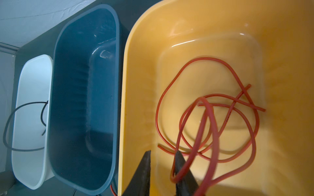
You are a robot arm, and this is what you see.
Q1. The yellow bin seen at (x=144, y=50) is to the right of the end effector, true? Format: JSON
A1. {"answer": false}

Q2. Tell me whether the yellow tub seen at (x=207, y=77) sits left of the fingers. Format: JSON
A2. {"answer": false}

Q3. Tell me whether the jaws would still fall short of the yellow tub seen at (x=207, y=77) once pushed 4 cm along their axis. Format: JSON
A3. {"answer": true}

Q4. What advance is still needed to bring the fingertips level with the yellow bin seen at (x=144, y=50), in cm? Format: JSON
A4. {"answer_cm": 9.8}

